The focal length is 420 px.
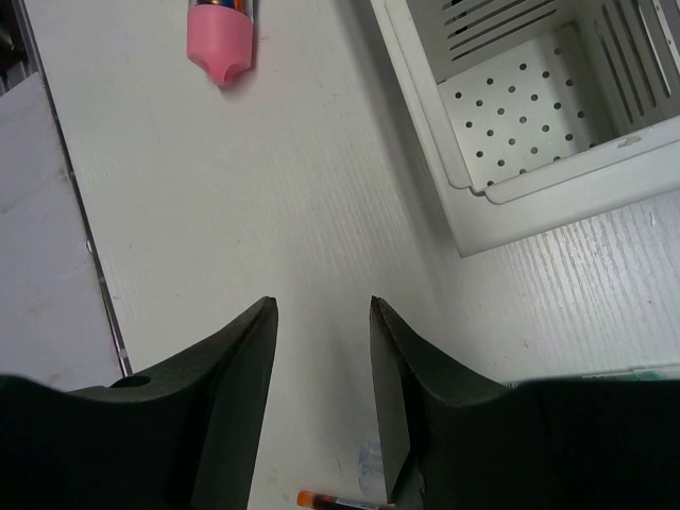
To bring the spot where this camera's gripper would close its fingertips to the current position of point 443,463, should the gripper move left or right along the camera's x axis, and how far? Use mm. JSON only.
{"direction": "right", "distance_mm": 20}

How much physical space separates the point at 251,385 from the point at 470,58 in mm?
196

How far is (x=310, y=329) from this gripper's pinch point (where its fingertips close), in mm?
146

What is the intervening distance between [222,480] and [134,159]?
31.6cm

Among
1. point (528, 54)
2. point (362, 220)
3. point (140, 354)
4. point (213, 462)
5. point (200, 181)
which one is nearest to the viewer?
point (213, 462)

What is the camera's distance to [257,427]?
0.116 meters

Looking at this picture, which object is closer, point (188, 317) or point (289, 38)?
point (289, 38)

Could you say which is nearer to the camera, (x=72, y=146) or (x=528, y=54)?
(x=528, y=54)

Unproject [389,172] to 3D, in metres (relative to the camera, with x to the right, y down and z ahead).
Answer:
(0.032, -0.057, 0.268)

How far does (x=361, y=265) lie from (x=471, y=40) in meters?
0.143

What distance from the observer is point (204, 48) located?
264 mm

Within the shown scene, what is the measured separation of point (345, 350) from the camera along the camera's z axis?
0.283 m

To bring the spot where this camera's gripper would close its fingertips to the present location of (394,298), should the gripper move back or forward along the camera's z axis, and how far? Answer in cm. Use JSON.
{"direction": "forward", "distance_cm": 12.1}

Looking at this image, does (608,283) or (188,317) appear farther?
(188,317)

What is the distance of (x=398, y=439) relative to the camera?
8.1 cm

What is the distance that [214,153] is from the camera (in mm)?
310

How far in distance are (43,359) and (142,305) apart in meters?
0.127

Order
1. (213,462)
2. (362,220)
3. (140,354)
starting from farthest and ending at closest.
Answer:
(140,354) > (362,220) > (213,462)

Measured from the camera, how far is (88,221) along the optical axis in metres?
0.353

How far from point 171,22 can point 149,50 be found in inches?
1.11

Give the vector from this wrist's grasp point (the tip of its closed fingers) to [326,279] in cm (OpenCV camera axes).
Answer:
(-0.3, -0.4, 13.6)

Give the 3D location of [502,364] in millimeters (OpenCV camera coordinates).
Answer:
(98, 63, 251)

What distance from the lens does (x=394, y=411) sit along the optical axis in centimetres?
8.6

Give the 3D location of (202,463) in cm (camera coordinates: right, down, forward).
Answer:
(-2.3, 3.4, 7.0)

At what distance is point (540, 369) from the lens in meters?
0.244

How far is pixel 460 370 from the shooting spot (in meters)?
0.085

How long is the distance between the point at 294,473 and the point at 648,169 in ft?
0.932
